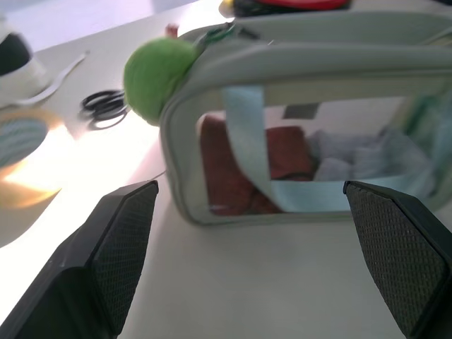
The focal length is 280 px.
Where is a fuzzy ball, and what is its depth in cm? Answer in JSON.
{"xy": [156, 68], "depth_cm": 16.0}
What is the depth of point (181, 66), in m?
0.16
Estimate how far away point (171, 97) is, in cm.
16.1
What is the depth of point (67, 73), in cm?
48.8
